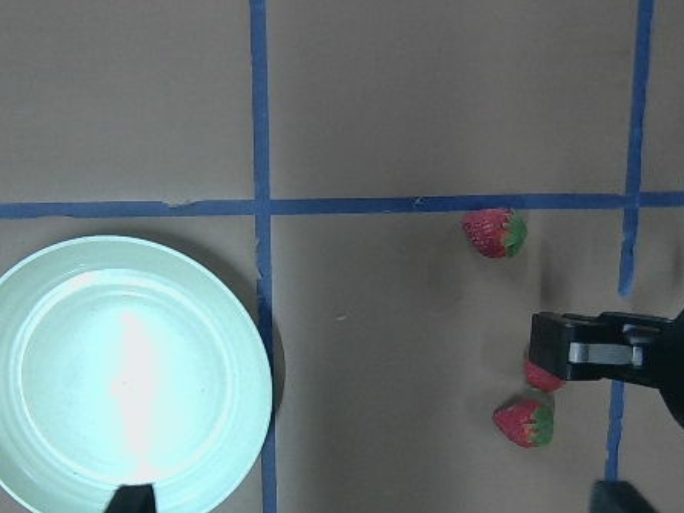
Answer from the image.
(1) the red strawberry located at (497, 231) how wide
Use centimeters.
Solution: approx. 3.5 cm
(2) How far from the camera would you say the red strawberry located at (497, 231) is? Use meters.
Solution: approx. 0.434 m
